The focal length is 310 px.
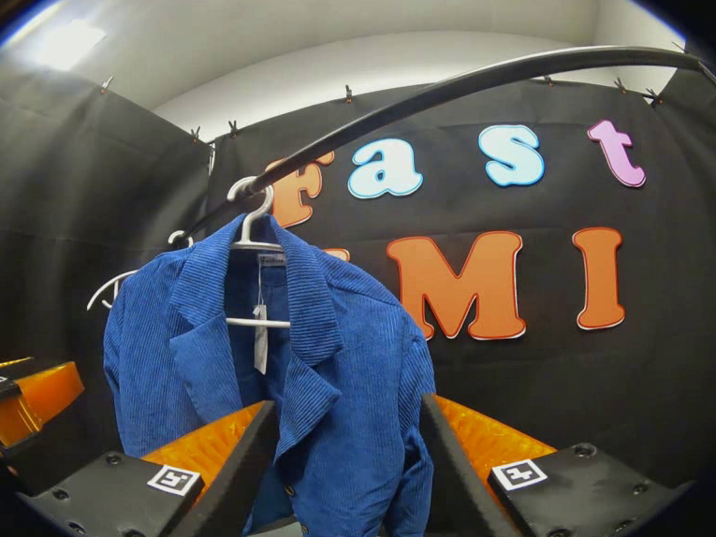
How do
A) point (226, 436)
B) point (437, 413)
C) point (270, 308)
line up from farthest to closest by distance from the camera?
point (270, 308), point (437, 413), point (226, 436)

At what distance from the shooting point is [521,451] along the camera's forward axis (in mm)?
83

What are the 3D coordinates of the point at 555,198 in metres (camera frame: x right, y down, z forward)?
(0.598, -0.240, 0.746)

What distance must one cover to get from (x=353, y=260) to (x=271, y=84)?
6.448ft

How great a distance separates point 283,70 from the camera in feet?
6.144

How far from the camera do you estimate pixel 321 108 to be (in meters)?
1.132

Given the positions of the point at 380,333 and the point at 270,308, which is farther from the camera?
the point at 270,308

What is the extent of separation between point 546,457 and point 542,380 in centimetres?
81.0

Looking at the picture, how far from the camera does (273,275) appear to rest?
1.260 ft

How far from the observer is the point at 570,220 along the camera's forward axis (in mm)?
721

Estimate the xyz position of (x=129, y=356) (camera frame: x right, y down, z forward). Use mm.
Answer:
(-271, 119, 268)

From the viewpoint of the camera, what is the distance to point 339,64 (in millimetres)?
1723

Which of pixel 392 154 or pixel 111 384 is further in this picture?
pixel 392 154

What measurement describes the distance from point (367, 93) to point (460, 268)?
910mm

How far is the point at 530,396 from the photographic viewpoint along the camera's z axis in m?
0.678

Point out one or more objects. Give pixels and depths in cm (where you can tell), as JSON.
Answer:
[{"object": "empty white hanger", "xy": [116, 285]}, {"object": "black rail", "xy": [454, 94], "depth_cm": 17.6}, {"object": "blue corduroy jacket", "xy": [342, 379], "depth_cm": 30.8}]

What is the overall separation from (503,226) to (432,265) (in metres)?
0.246

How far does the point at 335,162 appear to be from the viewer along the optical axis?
1.030 meters
